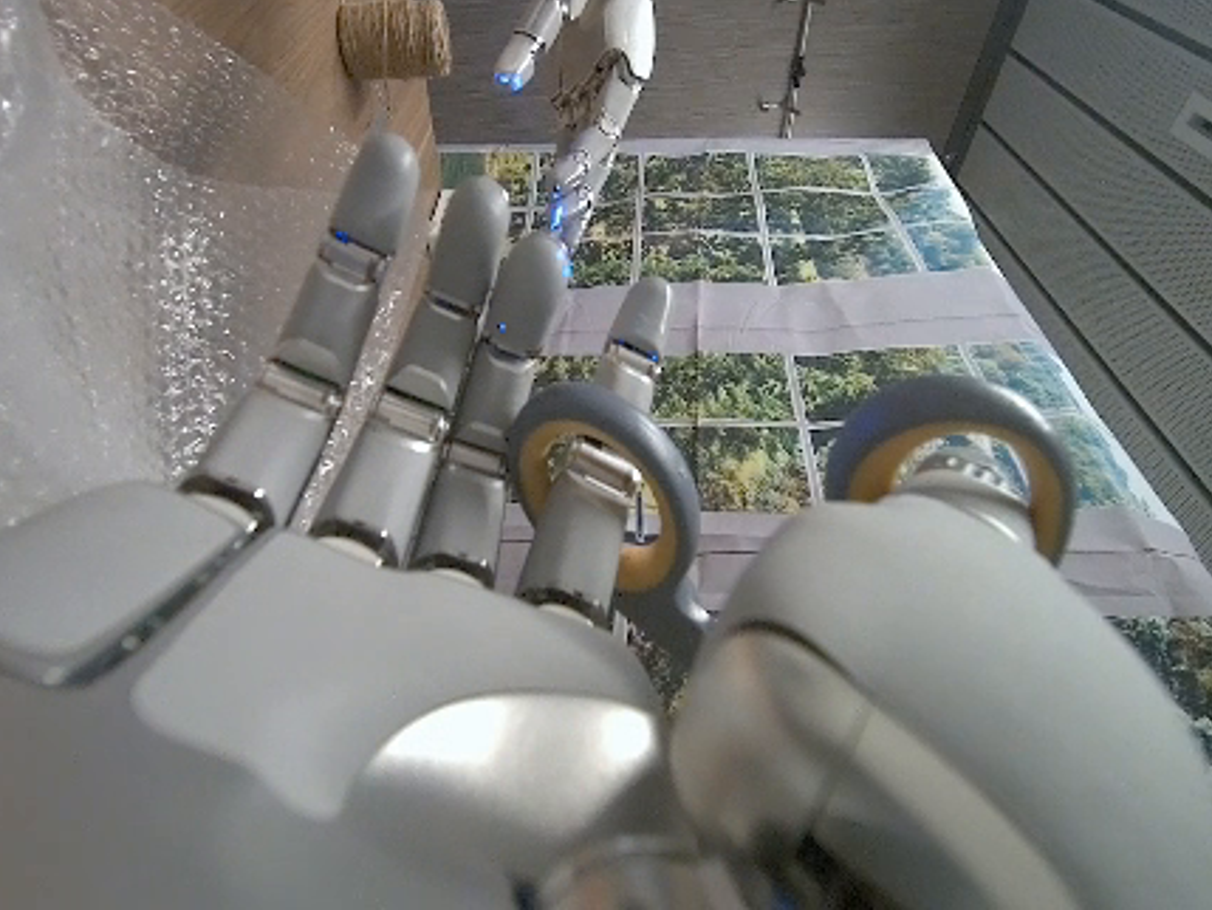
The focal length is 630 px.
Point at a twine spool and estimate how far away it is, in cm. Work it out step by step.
Position in the image: (394, 29)
Edge pixels: (340, 39), (447, 39)
Span in pixels = 447 - 340 = 107 px
True span ≈ 11.4 cm
Distance from the camera = focal length × true span / span in pixels = 630 × 11.4 / 107 = 67.1 cm
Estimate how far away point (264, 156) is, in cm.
40.9
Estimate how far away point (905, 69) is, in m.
1.965
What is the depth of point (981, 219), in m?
1.995
